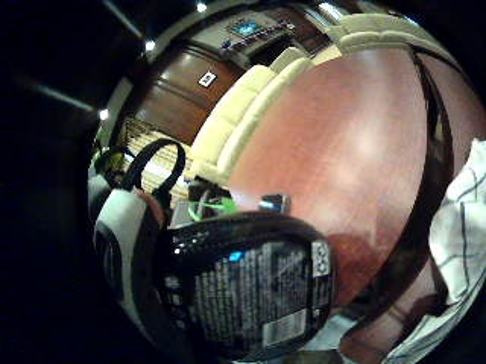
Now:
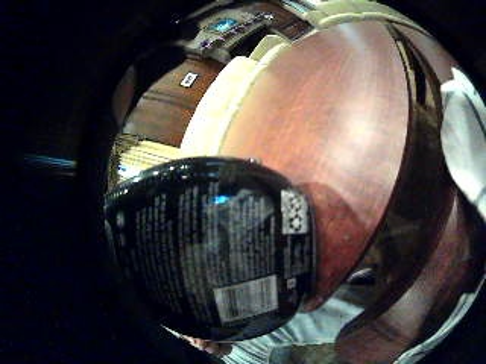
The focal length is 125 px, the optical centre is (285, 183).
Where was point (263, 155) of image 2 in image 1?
[292, 192]
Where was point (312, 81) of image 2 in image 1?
[343, 128]
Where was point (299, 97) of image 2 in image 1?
[330, 144]
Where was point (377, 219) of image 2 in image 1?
[376, 261]
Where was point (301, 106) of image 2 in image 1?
[332, 156]
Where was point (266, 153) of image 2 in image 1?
[296, 191]
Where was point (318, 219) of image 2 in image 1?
[339, 256]
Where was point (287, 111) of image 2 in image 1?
[318, 155]
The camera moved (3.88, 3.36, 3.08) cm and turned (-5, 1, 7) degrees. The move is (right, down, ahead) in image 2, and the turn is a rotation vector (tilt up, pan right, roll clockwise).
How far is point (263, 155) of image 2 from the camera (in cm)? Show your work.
Same point in image 1: (292, 192)
Lens distortion: small
With the camera's turn undone = (292, 192) rotated by (5, -1, -7) degrees = (290, 180)
Shift in x = 290 - 263 = 27 px
Pixels from centre = 290 - 285 = 5 px
Depth = (focal length * move right - pixels from centre * move ahead) / shift = (125 * 3.88 - 5 * 3.08) / 27 = (485 - 15.4) / 27 = 469.6 / 27 = 17.4 cm
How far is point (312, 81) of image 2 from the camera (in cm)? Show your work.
Same point in image 1: (343, 128)
Lens distortion: too large to triangulate
Depth ~ 13.5 cm
